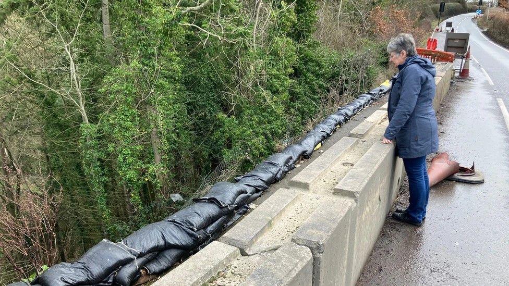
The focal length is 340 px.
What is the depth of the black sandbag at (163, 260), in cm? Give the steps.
Endpoints: (149, 274), (182, 249)
Physical size ≈ 32.7 cm
Apparent size = √((182 - 149)² + (274 - 249)²) = 41 px
Depth = focal length × physical size / apparent size = 340 × 32.7 / 41 = 271.2 cm
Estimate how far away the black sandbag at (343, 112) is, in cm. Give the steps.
Endpoints: (337, 109), (353, 115)
Physical size ≈ 33.5 cm
Apparent size = √((353 - 337)² + (115 - 109)²) = 17 px
Depth = focal length × physical size / apparent size = 340 × 33.5 / 17 = 670.0 cm
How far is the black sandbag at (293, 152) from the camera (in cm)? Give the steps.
Endpoints: (305, 148), (292, 161)
Physical size ≈ 26.0 cm
Apparent size = √((305 - 292)² + (161 - 148)²) = 18 px
Depth = focal length × physical size / apparent size = 340 × 26.0 / 18 = 491.1 cm
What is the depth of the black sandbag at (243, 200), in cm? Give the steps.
Endpoints: (234, 201), (251, 201)
Physical size ≈ 16.2 cm
Apparent size = 251 - 234 = 17 px
Depth = focal length × physical size / apparent size = 340 × 16.2 / 17 = 324.0 cm
